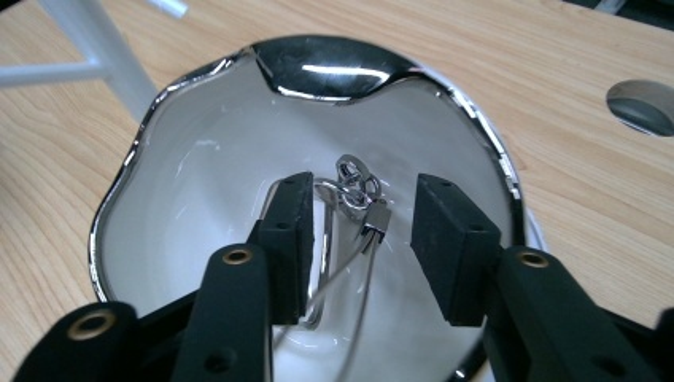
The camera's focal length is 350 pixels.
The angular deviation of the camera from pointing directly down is 31°.
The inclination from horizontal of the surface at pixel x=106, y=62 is 90°.
